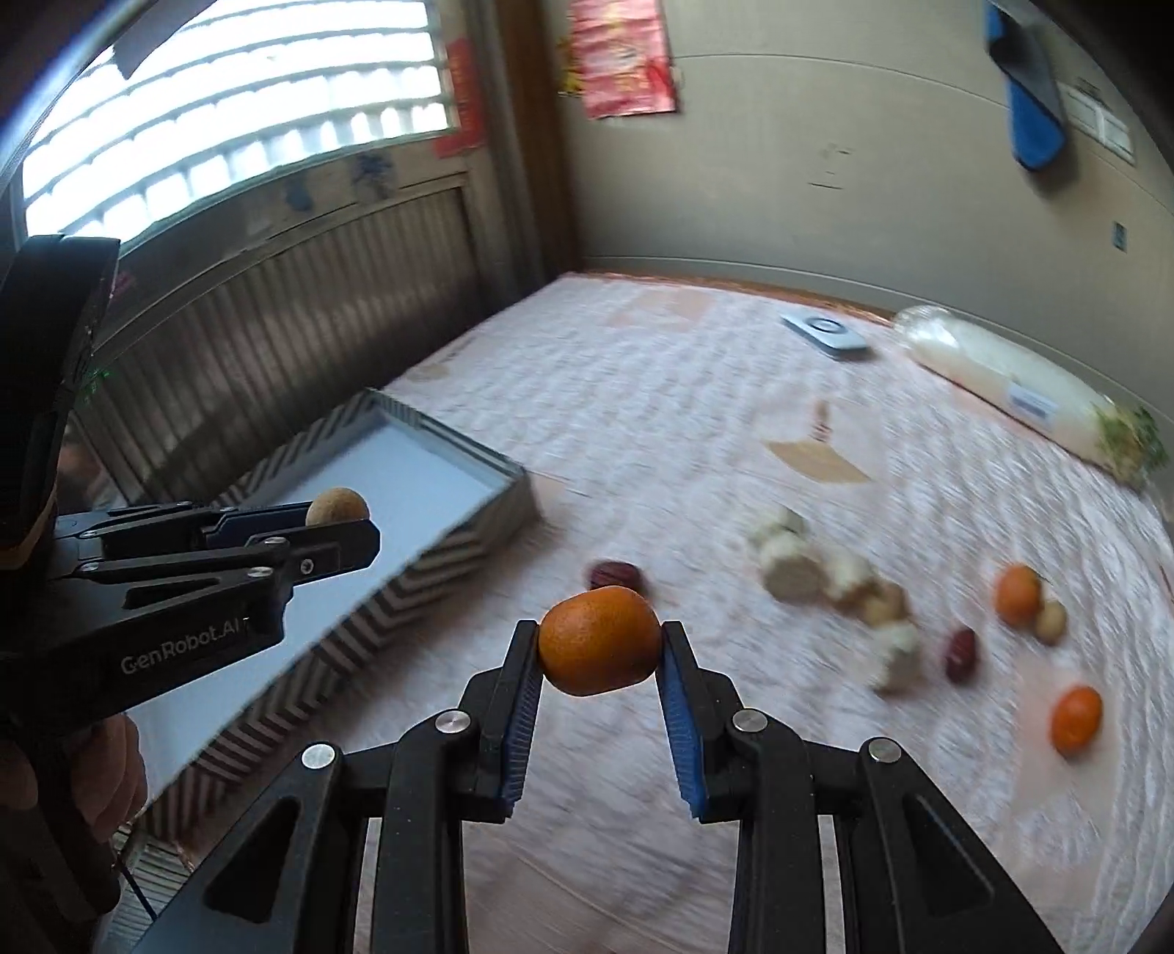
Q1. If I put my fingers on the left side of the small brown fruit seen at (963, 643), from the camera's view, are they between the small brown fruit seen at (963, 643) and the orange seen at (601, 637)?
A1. Yes

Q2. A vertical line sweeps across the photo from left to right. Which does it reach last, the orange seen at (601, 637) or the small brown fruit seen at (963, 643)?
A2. The small brown fruit

